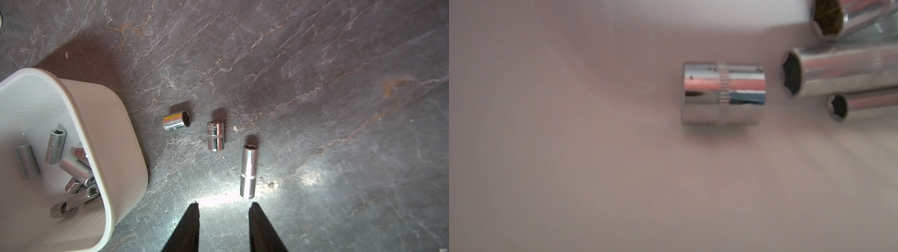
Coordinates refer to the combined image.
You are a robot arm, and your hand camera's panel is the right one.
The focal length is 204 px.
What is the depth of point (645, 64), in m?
0.070
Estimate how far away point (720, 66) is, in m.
0.061
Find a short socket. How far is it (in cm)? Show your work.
Pixel: (723, 94)
Edge pixels: (683, 92), (766, 95)
Size in pixels = sqrt((766 - 683)**2 + (95 - 92)**2) = 83 px
True size ~ 2.5 cm
Distance from the camera = focal length * true size / size in pixels = 204 * 2.5 / 83 = 6.1 cm
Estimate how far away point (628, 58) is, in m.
0.069
